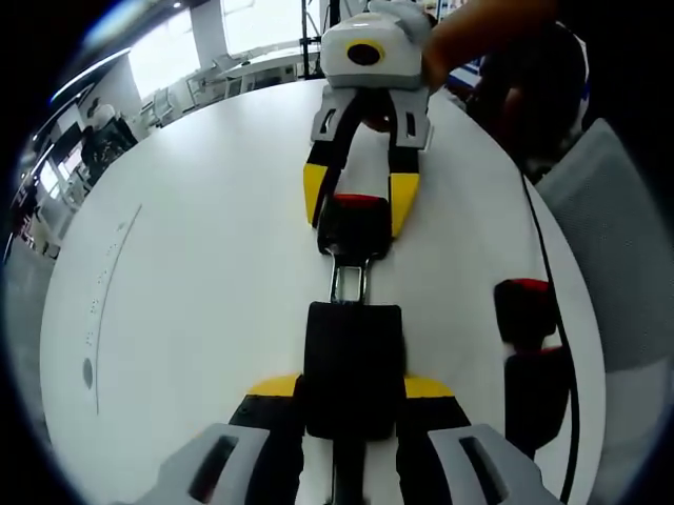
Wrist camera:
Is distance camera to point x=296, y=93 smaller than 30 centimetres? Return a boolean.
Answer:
False
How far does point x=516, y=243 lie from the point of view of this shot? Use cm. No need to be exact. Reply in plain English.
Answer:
Its depth is about 17 centimetres.
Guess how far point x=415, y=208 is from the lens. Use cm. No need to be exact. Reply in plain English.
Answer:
Estimated at 18 centimetres.
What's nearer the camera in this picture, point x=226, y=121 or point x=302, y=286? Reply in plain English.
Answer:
Point x=302, y=286, I think.
